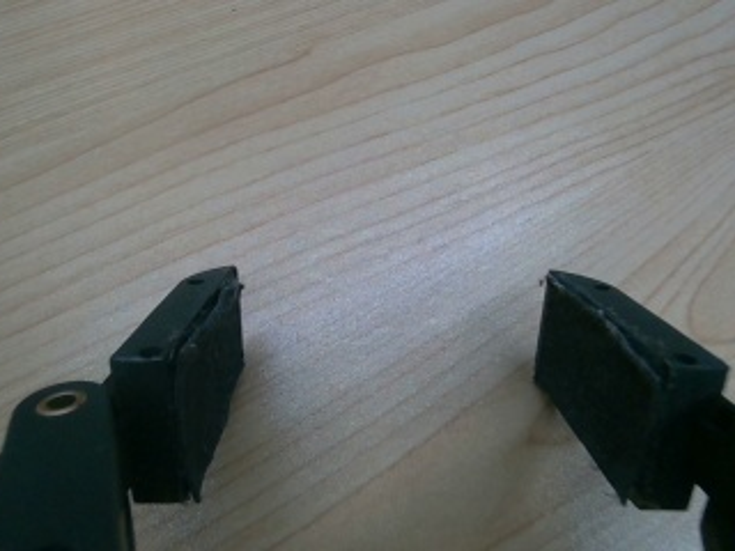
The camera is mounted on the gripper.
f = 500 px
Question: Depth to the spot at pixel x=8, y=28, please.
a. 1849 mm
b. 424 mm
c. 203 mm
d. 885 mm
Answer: c

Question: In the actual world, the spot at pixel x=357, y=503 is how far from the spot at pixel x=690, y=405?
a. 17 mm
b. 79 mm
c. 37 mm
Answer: b

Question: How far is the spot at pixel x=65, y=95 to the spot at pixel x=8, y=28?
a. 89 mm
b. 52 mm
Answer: b

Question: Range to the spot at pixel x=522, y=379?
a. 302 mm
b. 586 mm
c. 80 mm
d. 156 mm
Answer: d

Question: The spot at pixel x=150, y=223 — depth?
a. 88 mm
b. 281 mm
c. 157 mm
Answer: c

